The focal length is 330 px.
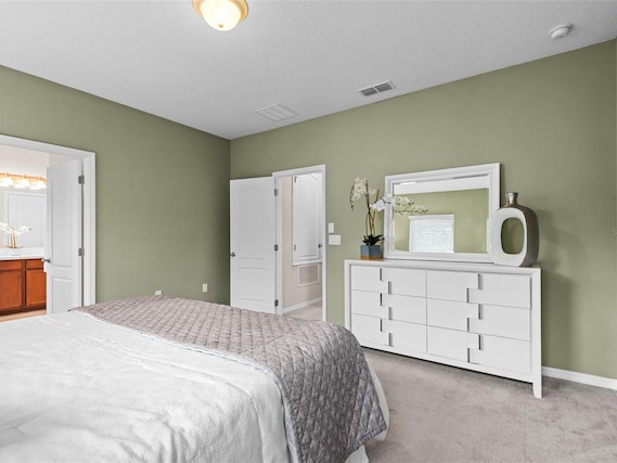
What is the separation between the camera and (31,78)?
2998 mm

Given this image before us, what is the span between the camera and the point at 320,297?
5.96 metres

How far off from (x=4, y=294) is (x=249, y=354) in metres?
5.26

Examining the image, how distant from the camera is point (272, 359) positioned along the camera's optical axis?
1264 mm

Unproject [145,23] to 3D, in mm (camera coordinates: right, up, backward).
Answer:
(-1128, 1443, -2304)

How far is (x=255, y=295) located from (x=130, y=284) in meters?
1.58

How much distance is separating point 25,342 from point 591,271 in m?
3.67

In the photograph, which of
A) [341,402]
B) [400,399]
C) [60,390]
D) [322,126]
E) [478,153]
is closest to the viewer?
[60,390]

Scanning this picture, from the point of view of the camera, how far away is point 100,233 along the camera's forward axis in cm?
350

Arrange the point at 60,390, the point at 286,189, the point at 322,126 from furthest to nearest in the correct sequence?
the point at 286,189 → the point at 322,126 → the point at 60,390

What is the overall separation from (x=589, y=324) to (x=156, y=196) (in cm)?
443

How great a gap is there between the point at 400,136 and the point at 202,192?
272 centimetres

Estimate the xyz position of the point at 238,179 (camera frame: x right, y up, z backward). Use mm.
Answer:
(-1041, 767, -4923)

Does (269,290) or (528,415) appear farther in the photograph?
(269,290)

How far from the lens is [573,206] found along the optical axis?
2700 mm

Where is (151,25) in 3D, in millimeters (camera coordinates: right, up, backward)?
(-1101, 1442, -2328)

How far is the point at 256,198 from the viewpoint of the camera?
466 cm

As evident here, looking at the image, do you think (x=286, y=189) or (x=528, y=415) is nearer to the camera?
(x=528, y=415)

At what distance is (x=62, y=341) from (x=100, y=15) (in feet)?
6.84

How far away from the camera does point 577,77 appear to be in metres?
2.70

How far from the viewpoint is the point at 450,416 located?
85.8 inches

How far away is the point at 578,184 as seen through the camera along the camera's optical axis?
268 cm

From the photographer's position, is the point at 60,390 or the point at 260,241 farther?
the point at 260,241
